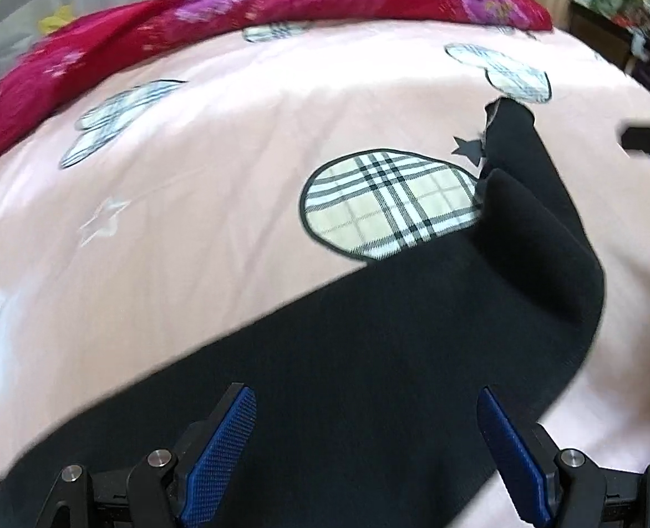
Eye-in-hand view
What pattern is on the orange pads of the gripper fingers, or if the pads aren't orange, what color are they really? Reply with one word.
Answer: Blue
Find the distance between point (389, 29) and the camera.
Answer: 53.5 cm
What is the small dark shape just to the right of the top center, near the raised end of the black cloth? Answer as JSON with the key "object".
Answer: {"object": "star"}
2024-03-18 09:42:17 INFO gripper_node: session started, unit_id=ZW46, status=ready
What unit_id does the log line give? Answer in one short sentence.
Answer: The unit_id in the log line is ZW46.
How far away from the viewer does point (470, 83) sit?
Answer: 40.5 cm
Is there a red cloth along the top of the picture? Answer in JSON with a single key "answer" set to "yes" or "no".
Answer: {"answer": "yes"}
What's the camera's distance to the black pants at pixel (373, 367)?
Answer: 17.9 cm
